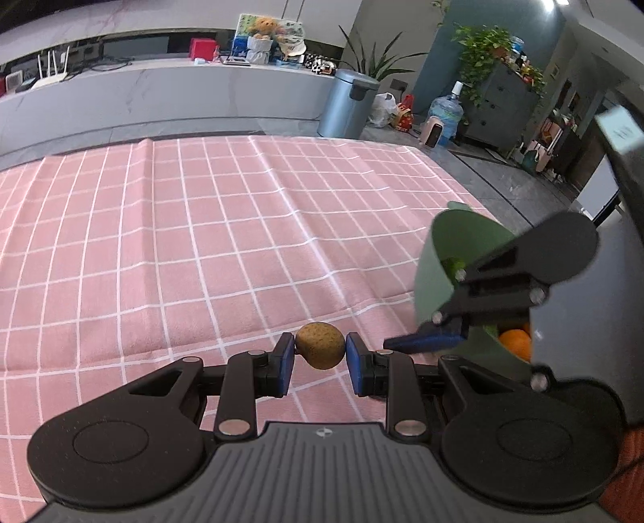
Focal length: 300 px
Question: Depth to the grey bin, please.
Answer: ~53.2 in

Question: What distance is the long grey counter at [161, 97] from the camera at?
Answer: ~44.5 in

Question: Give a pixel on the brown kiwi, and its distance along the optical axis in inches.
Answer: [321, 345], 6.0 in

